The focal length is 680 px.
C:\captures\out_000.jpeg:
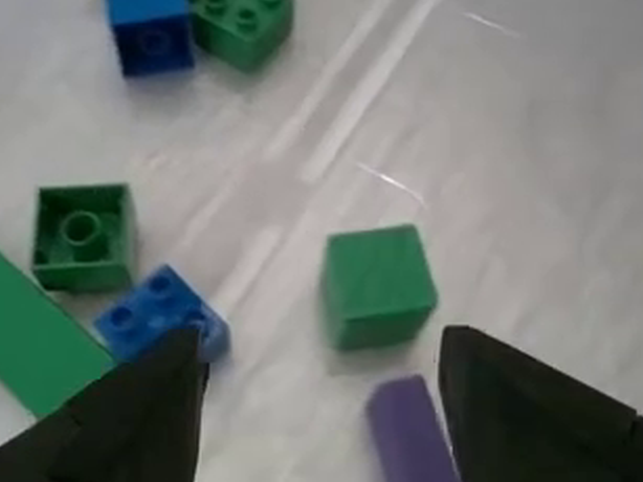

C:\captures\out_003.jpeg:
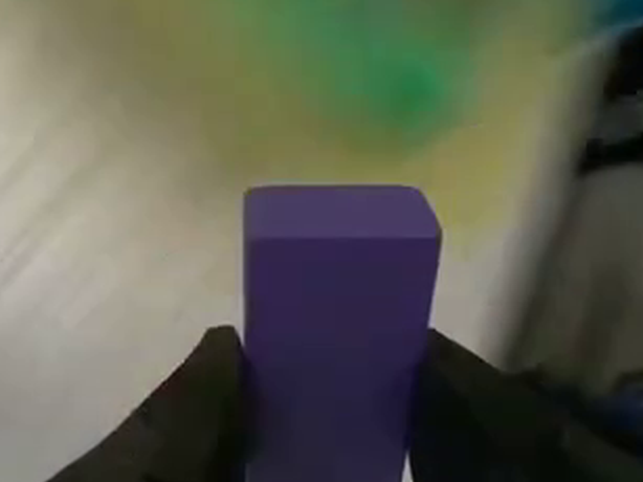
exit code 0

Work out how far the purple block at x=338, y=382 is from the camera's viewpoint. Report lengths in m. roughly 0.092 m
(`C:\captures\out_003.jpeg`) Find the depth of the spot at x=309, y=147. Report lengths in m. roughly 0.230 m
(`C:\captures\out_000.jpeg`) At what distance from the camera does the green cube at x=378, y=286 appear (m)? roughly 0.217 m
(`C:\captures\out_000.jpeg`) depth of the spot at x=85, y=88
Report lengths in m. roughly 0.278 m
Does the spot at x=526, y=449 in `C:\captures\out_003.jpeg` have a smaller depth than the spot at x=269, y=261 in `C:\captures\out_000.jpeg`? yes
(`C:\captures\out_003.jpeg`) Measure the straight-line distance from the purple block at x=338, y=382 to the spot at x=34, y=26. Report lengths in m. roughly 0.130 m
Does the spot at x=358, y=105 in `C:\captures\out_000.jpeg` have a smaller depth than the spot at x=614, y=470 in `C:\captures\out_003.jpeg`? no
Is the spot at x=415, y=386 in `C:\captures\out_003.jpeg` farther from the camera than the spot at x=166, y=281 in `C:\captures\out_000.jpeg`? no
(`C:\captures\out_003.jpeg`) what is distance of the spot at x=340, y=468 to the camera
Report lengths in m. roughly 0.099 m
